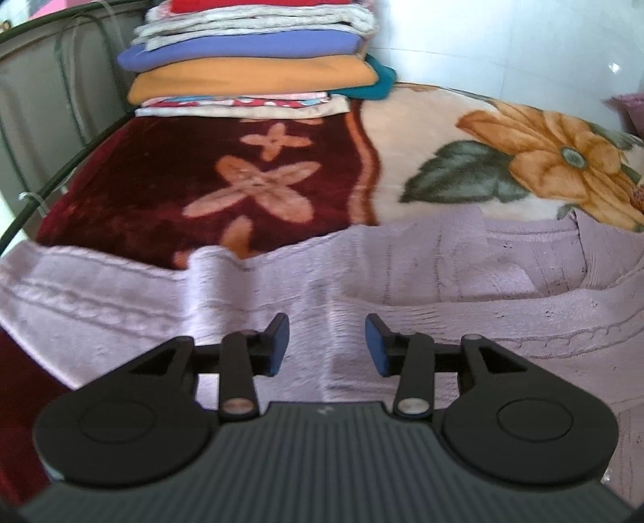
Depth estimate for the spot at [279, 274], please.
about 0.247 m
Which sits closer to the camera, the spot at [362, 321] or the spot at [418, 435], in this frame?
the spot at [418, 435]
Camera distance of the spot at [312, 230]?
about 0.286 m
Which sits further from the lens, the spot at [94, 290] or the spot at [238, 246]?
the spot at [238, 246]
